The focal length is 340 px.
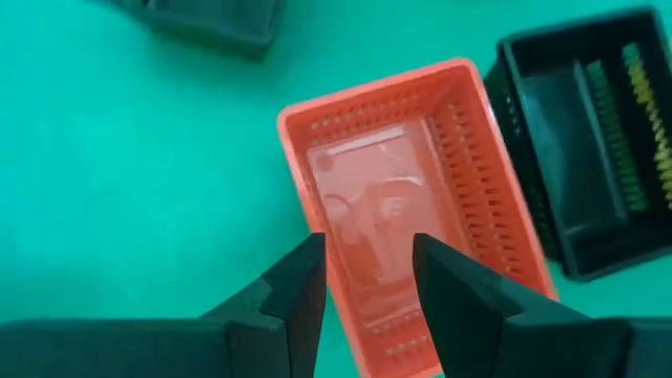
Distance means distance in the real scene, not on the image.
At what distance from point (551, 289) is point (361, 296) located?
0.361ft

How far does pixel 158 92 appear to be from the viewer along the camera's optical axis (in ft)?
0.748

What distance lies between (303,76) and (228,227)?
0.387ft

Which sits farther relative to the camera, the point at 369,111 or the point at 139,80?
the point at 139,80

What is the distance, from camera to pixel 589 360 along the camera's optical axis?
0.132ft

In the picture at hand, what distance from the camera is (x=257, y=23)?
23.7 cm

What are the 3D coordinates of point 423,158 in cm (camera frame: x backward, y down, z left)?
(-23.6, -2.4, -5.9)

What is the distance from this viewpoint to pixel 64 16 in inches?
8.75

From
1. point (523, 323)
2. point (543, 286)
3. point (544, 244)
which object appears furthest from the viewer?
point (544, 244)

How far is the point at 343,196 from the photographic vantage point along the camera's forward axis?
9.02 inches

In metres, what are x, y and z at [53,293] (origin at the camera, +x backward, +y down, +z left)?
(-0.213, 0.064, 0.181)

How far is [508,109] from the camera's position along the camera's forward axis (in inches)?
8.47

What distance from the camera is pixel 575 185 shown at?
10.11 inches

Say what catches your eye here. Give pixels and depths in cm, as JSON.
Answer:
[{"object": "red basket", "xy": [408, 200], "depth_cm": 23.5}]

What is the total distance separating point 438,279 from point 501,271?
0.147 metres

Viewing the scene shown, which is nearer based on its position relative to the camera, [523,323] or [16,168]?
[523,323]

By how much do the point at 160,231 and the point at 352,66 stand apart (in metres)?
0.175

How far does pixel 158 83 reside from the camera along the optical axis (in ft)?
0.749
